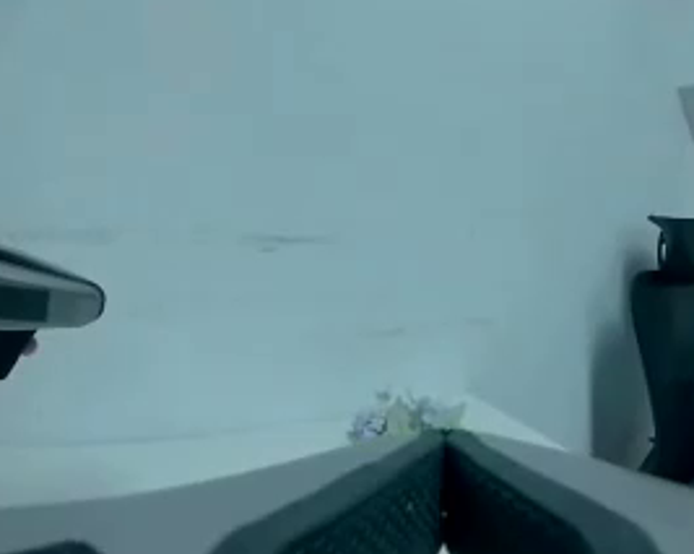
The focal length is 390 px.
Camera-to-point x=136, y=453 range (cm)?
roughly 53.3 centimeters
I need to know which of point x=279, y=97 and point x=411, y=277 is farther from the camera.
point x=411, y=277
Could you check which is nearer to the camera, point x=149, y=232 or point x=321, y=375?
point x=149, y=232
